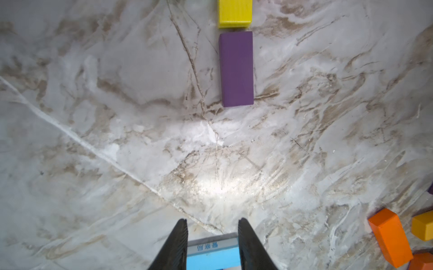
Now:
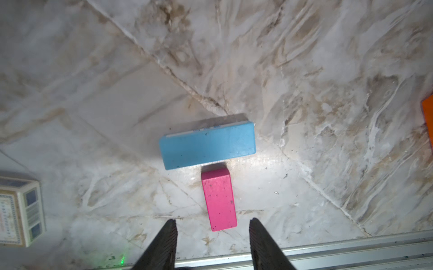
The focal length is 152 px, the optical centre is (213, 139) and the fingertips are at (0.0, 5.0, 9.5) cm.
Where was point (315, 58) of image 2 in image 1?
[286, 197]
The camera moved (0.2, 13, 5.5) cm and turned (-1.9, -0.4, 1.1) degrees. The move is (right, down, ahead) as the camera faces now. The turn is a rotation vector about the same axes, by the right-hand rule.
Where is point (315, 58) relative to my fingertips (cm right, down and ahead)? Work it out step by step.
Same point in image 1: (286, 197)
Lens distortion: small
Corrected for the turn = (286, 197) rotated by (1.9, 0.4, -1.1) degrees = (287, 190)
Shift in y = 190 − 58 = 132 px
Pixels from centre = 190 − 139 = 51 px
Depth = (focal length × move down − pixels from centre × move ahead) / shift = (152 × 13 − 51 × 5.5) / 132 = (1976 − 280.5) / 132 = 1695.5 / 132 = 12.8 cm
Right of the camera ≈ 8.6 cm
Down from the camera ≈ -6.4 cm
Offset = (right, down, depth) − fingertips = (8.6, -6.4, 12.8) − (0.0, 5.0, 9.5) = (8.6, -11.4, 3.3) cm
Between the fingers? no
